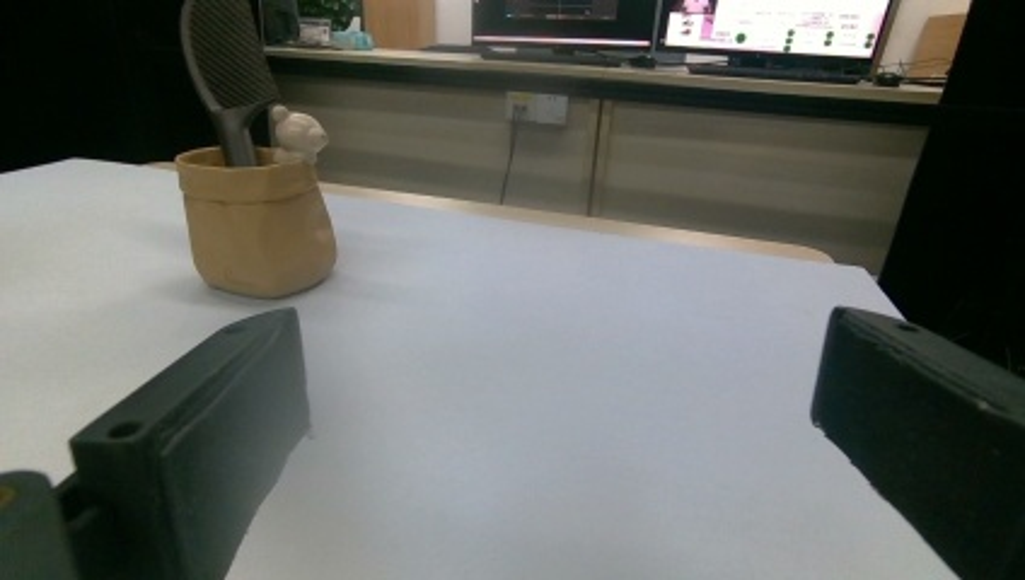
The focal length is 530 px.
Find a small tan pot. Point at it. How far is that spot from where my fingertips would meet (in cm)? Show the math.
Where the fingertips would meet: pixel (553, 320), depth ≈ 11.2 cm
Small tan pot: pixel (262, 235), depth ≈ 29.5 cm
Forward = object depth - fingertip depth = 29.5 - 11.2 = 18.3 cm
Right of the fingertips ≈ -14.9 cm
Down from the fingertips ≈ -3.7 cm
Straight-line distance = sqrt(forward^2 + right^2 + down^2) = sqrt(18.3^2 + (-14.9)^2 + (-3.7)^2) = 23.9 cm
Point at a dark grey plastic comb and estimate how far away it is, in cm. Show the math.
Position in the image: (226, 59)
Edges: (200, 90), (266, 68)
Apparent size = sqrt((266 - 200)^2 + (90 - 68)^2) = 70 px
Real size ≈ 4.3 cm
Depth = focal length * real size / apparent size = 530 * 4.3 / 70 = 32.6 cm
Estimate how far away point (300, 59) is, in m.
1.61
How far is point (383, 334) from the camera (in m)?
0.28
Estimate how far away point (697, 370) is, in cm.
26.2
